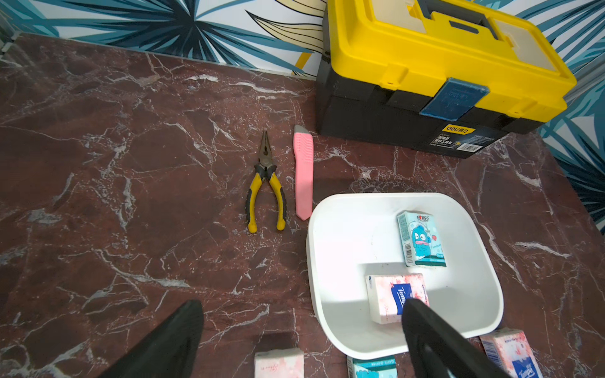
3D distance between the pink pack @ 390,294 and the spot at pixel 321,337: 3.9 in.
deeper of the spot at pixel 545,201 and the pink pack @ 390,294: The spot at pixel 545,201.
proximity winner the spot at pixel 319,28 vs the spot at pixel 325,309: The spot at pixel 325,309.
